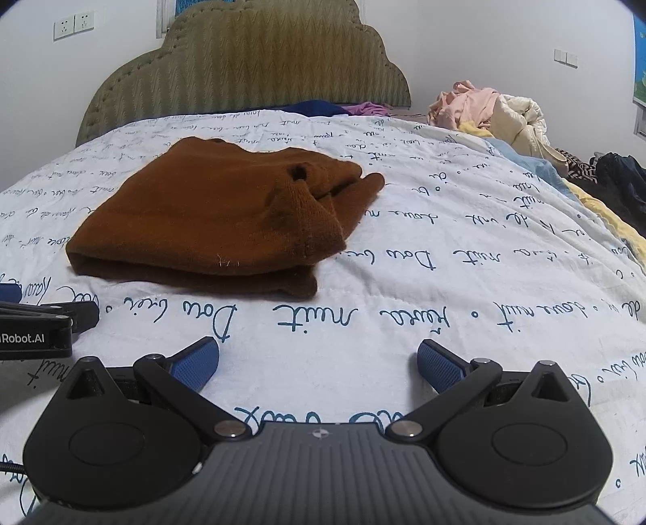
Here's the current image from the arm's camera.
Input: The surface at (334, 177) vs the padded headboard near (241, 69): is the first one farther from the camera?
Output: No.
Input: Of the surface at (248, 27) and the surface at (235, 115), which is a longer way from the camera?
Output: surface at (248, 27)
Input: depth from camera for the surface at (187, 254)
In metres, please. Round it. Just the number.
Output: 0.16
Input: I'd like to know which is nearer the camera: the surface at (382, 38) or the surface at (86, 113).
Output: surface at (86, 113)
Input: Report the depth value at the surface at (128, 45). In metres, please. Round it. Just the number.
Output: 0.73
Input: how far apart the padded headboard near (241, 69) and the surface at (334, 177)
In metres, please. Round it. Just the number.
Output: 1.23
